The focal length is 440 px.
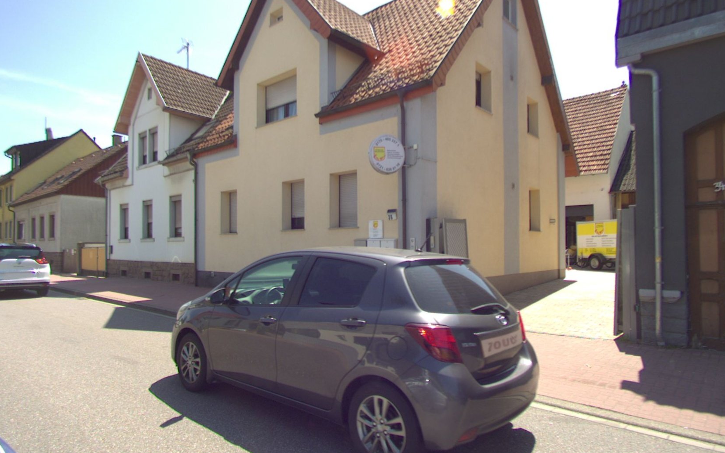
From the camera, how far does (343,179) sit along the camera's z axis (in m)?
11.0

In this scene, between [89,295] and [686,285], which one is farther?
[89,295]

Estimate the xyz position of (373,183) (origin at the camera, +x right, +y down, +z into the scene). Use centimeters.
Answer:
(24, -95, 995)

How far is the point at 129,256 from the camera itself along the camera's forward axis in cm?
1892

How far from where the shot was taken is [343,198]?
36.2ft

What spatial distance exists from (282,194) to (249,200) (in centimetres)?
150

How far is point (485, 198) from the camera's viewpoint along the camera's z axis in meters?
11.3

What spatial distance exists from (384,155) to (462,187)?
2469mm

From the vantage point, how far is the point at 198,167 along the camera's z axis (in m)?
15.0

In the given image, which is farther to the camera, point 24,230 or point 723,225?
point 24,230

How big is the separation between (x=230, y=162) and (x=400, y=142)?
265 inches

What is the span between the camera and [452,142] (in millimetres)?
10160

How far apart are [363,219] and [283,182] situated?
10.1 feet

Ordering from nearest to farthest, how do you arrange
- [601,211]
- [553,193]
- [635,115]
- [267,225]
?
[635,115]
[267,225]
[553,193]
[601,211]

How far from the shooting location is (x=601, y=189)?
2179cm

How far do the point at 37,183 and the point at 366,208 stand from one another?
35419 millimetres

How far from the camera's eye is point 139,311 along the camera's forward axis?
33.8 ft

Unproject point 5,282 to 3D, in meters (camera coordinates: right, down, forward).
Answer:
(-9.78, 1.49, 11.75)

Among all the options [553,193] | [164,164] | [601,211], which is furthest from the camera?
[601,211]

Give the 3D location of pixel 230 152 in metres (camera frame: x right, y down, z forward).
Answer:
(-4.14, -2.27, 13.69)

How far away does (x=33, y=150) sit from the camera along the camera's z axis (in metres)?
34.7

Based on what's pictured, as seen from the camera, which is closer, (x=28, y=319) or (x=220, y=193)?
(x=28, y=319)

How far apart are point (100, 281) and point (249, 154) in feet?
32.6
